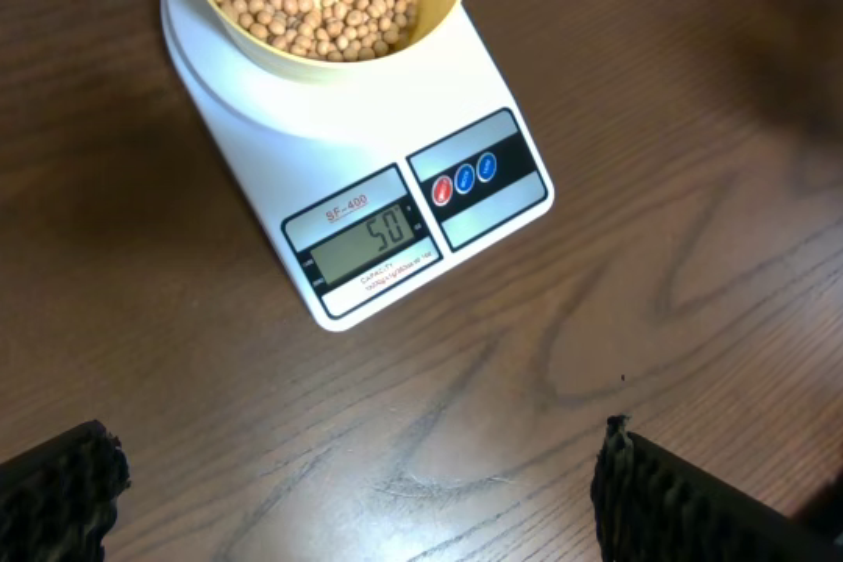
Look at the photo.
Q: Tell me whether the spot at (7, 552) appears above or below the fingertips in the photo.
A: below
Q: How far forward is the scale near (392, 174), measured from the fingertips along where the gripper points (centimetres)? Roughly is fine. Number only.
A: 18
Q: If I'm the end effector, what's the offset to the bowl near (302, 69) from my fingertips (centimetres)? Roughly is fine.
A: 2 to the left; 6 up; 15 forward
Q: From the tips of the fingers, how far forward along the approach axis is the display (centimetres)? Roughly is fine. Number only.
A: 17
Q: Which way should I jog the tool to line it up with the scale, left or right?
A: right
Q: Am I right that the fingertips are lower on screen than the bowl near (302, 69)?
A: yes
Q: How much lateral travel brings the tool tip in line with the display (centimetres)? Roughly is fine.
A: 1 to the right
